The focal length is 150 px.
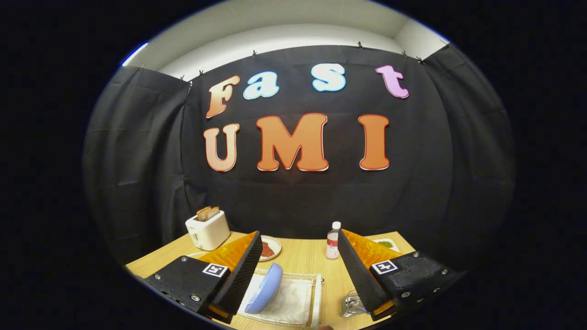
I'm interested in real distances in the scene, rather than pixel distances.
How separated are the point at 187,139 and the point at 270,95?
613 millimetres

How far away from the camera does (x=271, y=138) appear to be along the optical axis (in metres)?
0.695

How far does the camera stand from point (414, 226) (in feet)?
1.922

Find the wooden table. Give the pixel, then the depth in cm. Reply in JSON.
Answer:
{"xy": [302, 256], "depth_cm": 49.5}

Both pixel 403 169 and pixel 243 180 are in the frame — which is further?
pixel 243 180

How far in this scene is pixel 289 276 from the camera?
0.372 m

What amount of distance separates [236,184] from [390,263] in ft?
2.630

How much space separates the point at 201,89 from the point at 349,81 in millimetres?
961

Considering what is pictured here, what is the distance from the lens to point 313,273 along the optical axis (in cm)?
38.7

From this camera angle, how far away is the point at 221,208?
810mm

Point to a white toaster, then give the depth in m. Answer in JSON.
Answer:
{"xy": [207, 229], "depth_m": 0.475}

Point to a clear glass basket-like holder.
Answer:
[351,305]

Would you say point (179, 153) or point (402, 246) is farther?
point (179, 153)

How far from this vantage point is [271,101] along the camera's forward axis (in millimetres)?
673

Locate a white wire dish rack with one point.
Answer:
(316, 293)

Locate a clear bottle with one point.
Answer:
[333,241]

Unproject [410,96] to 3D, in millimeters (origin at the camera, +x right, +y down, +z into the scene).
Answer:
(602, -458, 530)

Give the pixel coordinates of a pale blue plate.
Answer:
(264, 288)

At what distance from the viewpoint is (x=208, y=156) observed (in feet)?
2.573

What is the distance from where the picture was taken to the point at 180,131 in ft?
2.451

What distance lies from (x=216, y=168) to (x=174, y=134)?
434 millimetres

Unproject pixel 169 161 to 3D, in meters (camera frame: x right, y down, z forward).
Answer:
(-0.826, -0.070, 0.703)
